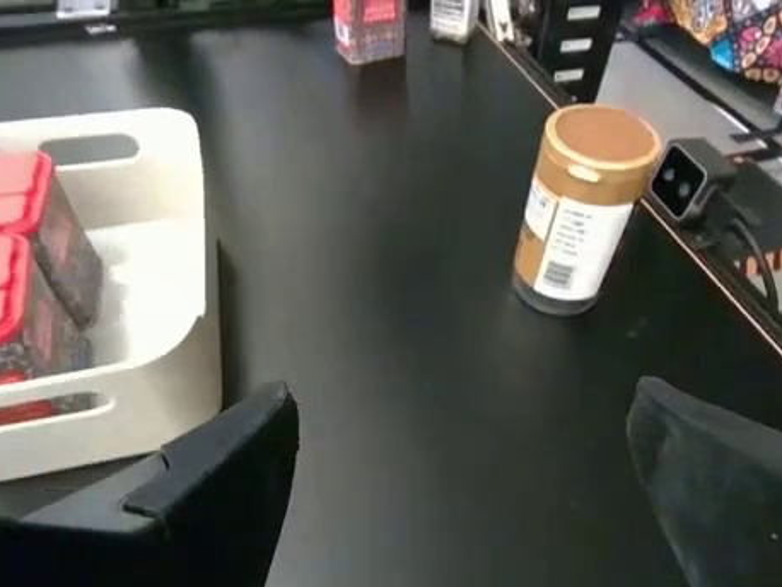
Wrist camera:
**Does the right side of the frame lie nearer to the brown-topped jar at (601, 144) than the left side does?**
Yes

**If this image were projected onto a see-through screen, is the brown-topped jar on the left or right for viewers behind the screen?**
Left

